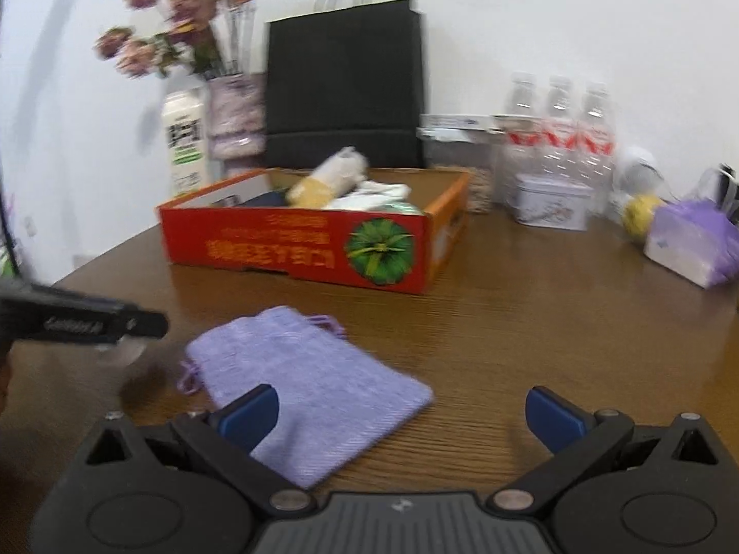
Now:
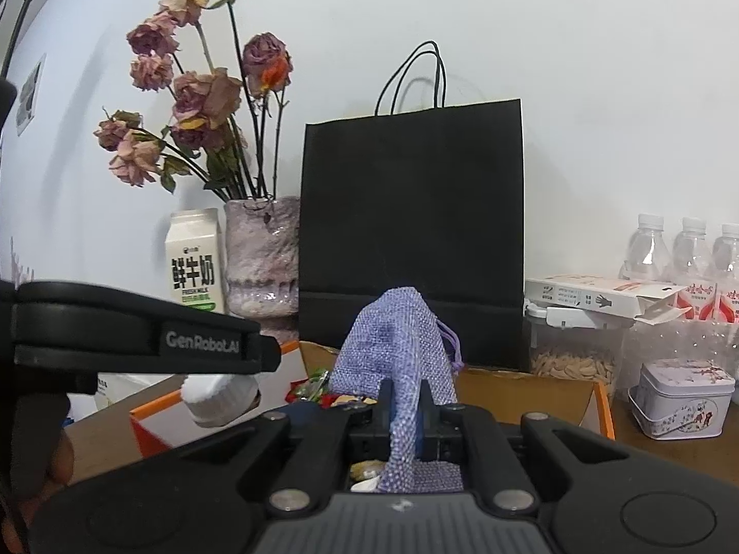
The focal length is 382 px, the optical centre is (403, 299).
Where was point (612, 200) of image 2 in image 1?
[495, 63]
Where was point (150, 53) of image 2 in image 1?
out of view
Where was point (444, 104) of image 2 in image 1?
[367, 1]
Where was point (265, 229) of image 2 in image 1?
[239, 95]
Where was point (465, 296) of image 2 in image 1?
[377, 124]
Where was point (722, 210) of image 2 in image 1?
[591, 73]
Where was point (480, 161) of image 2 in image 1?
[385, 37]
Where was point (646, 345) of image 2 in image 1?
[517, 160]
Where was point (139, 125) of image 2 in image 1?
[134, 34]
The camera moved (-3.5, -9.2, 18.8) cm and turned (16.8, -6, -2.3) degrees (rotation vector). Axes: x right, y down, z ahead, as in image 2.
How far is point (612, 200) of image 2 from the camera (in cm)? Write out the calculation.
In image 1: (495, 63)
Lens distortion: too large to triangulate
Depth ≈ 40.4 cm
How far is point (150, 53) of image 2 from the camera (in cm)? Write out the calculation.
In image 1: out of view, so can't triangulate
Depth ≈ 29.9 cm
